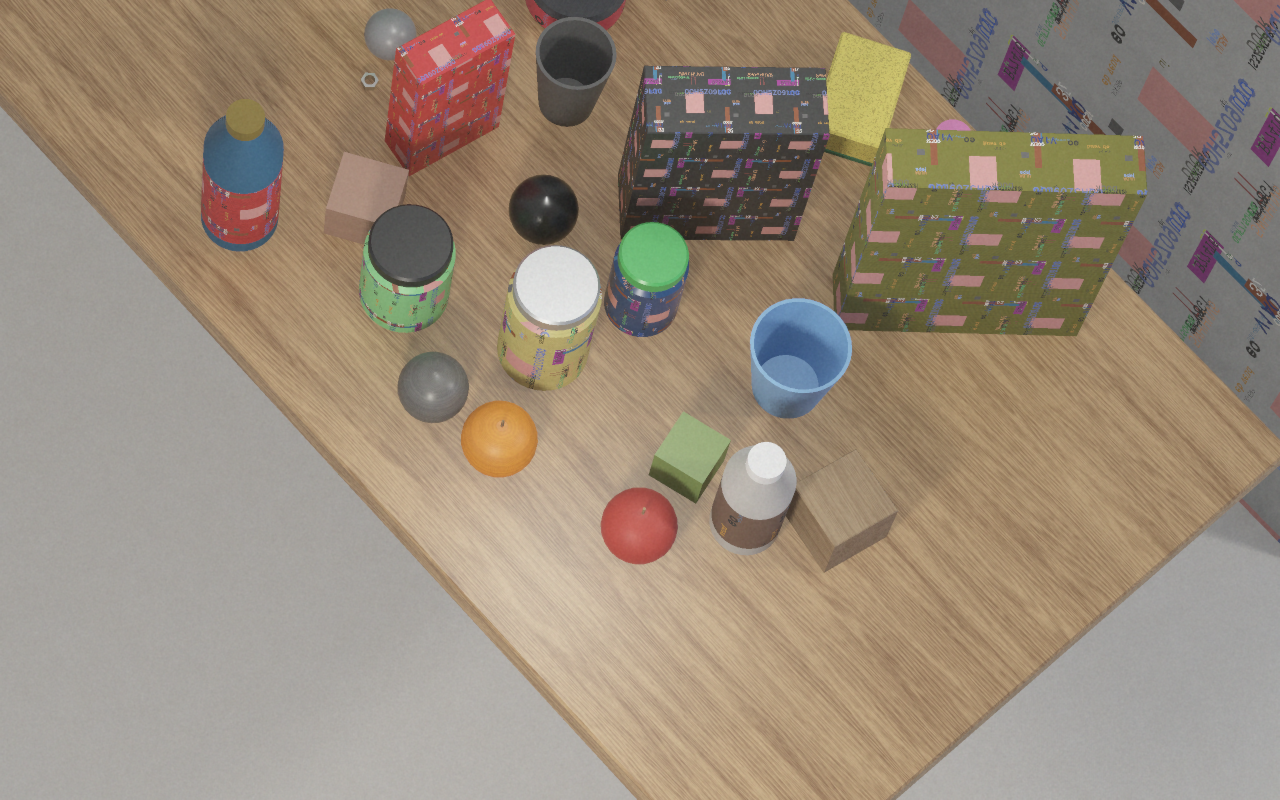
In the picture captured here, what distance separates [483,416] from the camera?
3.55 m

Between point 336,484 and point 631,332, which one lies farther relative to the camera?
point 336,484

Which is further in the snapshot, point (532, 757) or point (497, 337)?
point (532, 757)

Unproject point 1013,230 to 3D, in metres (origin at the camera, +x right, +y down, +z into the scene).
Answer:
(0.288, -0.131, 3.489)

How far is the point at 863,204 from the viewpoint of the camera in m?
3.53

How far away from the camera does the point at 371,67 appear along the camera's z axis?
146.10 inches

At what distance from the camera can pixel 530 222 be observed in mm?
3624

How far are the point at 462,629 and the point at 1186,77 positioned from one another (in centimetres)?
86.9

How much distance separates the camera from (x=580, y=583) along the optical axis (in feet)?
11.68

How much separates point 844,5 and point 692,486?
468mm

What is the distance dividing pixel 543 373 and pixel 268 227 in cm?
25.3

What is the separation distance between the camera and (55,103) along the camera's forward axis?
3669 mm

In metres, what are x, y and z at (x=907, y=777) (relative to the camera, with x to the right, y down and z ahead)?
(0.209, 0.295, 3.529)

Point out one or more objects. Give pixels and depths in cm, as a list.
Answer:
- cube (689, 457): 356.3 cm
- jar (549, 318): 349.6 cm

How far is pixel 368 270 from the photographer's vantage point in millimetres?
3552

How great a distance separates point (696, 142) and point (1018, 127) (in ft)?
2.57

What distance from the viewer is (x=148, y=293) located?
170.35 inches
